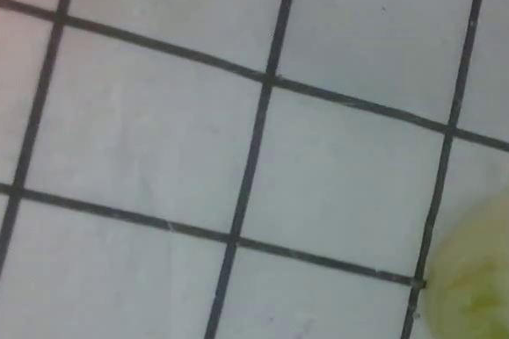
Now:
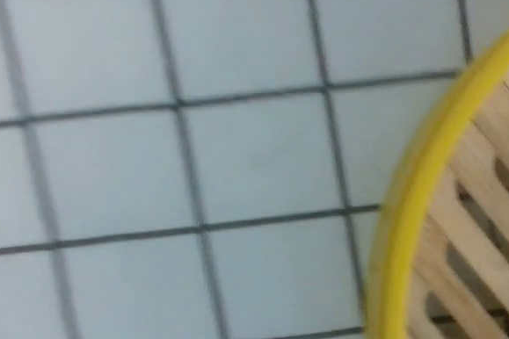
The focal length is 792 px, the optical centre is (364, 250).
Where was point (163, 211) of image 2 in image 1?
[408, 88]
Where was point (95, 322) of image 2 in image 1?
[270, 194]
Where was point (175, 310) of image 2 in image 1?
[373, 216]
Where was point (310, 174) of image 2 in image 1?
out of view
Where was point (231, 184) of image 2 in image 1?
[497, 90]
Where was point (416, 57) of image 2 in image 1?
out of view
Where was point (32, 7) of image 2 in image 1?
out of view
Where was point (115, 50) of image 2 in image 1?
out of view
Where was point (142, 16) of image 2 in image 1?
out of view
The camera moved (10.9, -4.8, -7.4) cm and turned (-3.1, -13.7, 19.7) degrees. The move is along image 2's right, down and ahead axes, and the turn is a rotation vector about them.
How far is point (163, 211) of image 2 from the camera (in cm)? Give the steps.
Match in image 1: (408, 88)
Lens distortion: small
Without the rotation = (408, 88) rotated by (3.1, 13.7, -19.7) degrees = (533, -2)
Shift in x = 533 − 163 = 370 px
Pixels from centre = 533 − 364 = 169 px
Depth = (focal length × move right − pixels from centre × move ahead) ÷ shift = (792 × 10.9 − 169 × (-7.4)) ÷ 370 = (8632.8 − (-1250.6)) ÷ 370 = 9883.4 ÷ 370 = 26.7 cm
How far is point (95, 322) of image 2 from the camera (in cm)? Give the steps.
Match in image 1: (270, 194)
Lens distortion: small
Without the rotation = (270, 194) rotated by (3.1, 13.7, -19.7) degrees = (436, 154)
Shift in x = 436 − 95 = 341 px
Pixels from centre = 436 − 364 = 72 px
Depth = (focal length × move right − pixels from centre × move ahead) ÷ shift = (792 × 10.9 − 72 × (-7.4)) ÷ 341 = (8632.8 − (-532.8)) ÷ 341 = 9165.6 ÷ 341 = 26.9 cm
